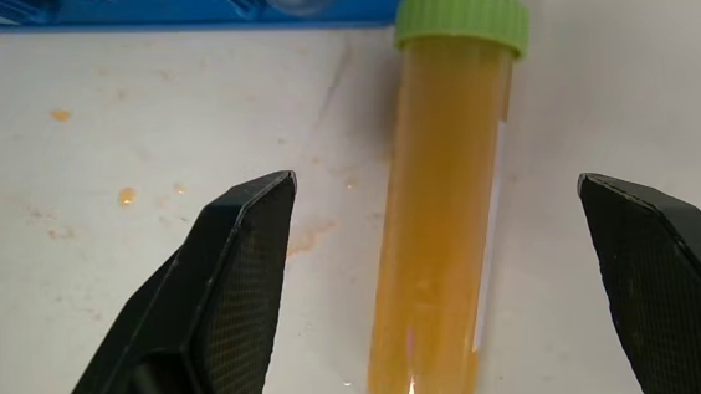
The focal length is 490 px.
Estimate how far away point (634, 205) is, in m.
0.081
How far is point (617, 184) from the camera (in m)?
0.091
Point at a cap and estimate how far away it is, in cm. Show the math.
Location: (474, 13)
Endpoints: (398, 14), (529, 24)
Size in the image = sqrt((529 - 398)^2 + (24 - 14)^2) = 131 px
True size: about 3.6 cm
Distance from the camera = focal length * true size / size in the image = 490 * 3.6 / 131 = 13.5 cm
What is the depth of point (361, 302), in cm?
15.7
